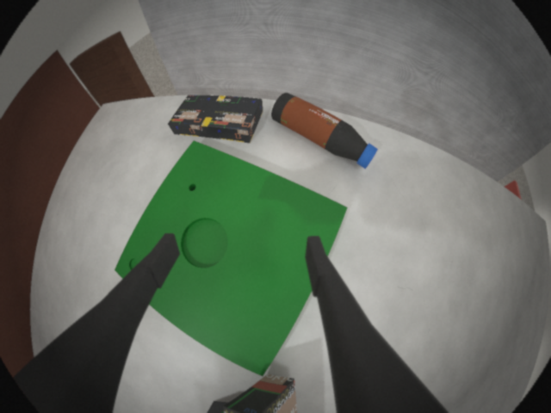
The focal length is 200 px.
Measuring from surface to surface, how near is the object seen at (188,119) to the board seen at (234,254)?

0.018 m

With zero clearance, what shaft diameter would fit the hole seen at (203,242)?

0.051 m

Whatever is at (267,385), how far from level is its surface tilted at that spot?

90 degrees

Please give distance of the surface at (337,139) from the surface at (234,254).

0.163 m

